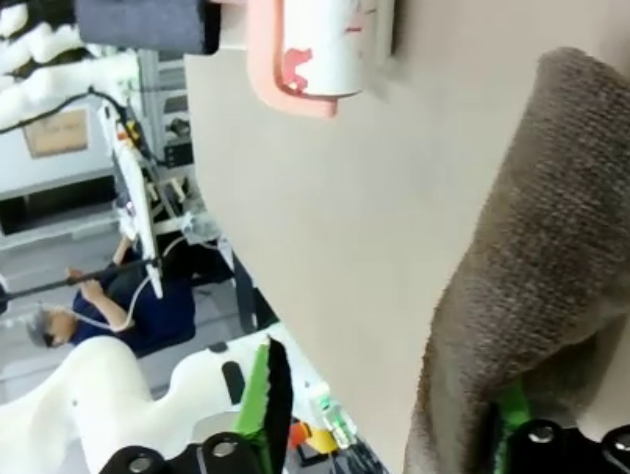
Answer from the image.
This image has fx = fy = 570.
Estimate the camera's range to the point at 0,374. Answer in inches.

I'd say 141.1 inches.

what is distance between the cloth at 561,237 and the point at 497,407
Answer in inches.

About 1.7 inches.

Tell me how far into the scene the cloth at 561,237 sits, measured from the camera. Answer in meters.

Close to 0.122 meters.

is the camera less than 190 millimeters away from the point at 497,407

yes

